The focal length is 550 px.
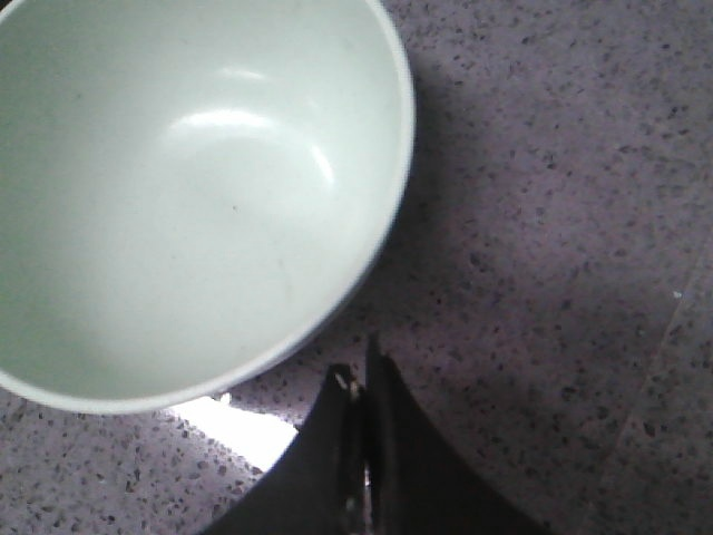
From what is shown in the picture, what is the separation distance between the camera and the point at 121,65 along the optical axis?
0.592ft

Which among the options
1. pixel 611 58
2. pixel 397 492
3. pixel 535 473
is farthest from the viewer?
pixel 611 58

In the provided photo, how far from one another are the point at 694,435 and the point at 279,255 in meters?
0.130

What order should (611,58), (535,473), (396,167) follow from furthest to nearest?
(611,58) → (535,473) → (396,167)

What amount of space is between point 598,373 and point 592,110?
85mm

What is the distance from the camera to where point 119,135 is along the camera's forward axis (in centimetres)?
18.8

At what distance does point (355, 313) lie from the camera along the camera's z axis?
17.5 cm

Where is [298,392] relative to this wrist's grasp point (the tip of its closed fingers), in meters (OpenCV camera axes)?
(-0.020, 0.011, 0.054)

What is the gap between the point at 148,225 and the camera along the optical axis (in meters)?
0.188

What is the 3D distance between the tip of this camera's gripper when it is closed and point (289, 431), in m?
0.060

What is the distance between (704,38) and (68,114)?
20.8 centimetres

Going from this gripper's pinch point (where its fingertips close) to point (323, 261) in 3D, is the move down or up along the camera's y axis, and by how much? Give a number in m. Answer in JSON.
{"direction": "up", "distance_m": 0.030}

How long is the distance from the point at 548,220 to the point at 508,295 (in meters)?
0.028

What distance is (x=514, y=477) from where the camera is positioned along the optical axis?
154 millimetres

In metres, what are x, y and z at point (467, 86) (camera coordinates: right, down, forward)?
(0.040, -0.058, 0.191)

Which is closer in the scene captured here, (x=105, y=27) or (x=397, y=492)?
(x=397, y=492)

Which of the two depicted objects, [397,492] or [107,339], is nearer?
[397,492]

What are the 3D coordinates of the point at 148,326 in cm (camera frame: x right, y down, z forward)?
(-6.3, 2.2, 17.1)

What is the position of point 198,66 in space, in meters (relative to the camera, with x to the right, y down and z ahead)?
(-0.052, -0.064, 0.188)

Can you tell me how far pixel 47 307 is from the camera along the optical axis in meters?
0.156

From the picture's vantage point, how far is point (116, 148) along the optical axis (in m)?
0.188

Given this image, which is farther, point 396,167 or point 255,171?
point 255,171

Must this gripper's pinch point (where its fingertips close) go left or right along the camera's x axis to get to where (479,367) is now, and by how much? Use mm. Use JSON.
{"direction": "right", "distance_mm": 35}

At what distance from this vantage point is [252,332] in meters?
0.171

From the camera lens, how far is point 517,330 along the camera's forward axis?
0.541ft

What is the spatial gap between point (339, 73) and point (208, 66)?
5.2 cm
